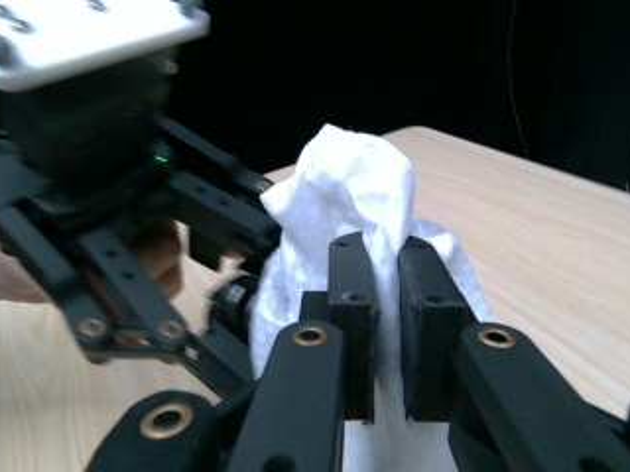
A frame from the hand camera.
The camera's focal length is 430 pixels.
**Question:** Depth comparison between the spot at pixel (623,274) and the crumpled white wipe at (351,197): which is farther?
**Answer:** The spot at pixel (623,274).

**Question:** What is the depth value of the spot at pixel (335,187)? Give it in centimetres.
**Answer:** Roughly 11.2 cm.

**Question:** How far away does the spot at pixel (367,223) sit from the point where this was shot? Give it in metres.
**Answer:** Roughly 0.102 m.

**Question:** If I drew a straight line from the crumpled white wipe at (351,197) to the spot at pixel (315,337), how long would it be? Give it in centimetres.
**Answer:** Roughly 4.7 cm.

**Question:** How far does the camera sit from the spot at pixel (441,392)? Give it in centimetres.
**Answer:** Roughly 7.5 cm.

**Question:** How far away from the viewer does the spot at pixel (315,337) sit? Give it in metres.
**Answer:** Roughly 0.069 m.

